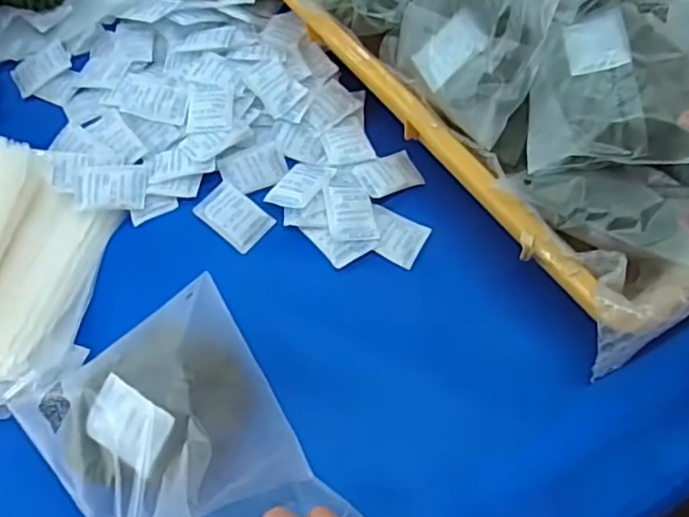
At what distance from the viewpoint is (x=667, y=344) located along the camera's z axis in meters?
0.361

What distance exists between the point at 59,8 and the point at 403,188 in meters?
0.326

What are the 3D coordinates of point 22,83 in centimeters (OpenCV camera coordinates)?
(-25.5, -13.9, 48.6)

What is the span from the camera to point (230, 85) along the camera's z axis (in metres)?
0.450

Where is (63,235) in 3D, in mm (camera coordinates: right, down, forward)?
(-185, -15, 402)

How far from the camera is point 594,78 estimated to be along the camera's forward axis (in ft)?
1.143

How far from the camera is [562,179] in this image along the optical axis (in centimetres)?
35.0

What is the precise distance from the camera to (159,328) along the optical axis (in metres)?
0.340

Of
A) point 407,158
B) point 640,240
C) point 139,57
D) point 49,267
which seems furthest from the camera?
point 139,57

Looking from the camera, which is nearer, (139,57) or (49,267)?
(49,267)

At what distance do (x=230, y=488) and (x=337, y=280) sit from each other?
15.2cm

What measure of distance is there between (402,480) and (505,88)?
0.784 ft

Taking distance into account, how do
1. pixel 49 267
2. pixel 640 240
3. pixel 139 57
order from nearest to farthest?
pixel 640 240, pixel 49 267, pixel 139 57

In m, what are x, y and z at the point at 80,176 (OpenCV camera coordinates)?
(-0.179, -0.056, 0.415)

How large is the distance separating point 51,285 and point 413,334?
0.230 meters

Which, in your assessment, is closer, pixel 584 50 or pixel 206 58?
pixel 584 50

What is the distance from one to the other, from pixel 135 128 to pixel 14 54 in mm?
141

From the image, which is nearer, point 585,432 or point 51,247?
point 585,432

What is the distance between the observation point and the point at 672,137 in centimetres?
34.1

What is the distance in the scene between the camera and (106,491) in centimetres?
29.5

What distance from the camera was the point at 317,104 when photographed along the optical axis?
451 millimetres

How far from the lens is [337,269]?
0.393 meters

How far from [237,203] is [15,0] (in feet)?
0.884
